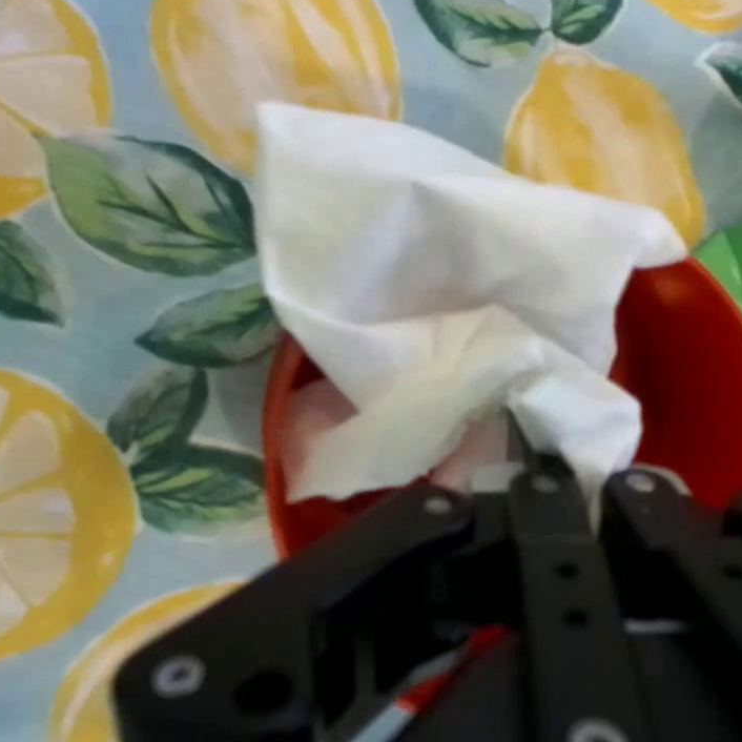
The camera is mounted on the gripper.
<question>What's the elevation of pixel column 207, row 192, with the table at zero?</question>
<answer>It's 0.0 centimetres up.</answer>
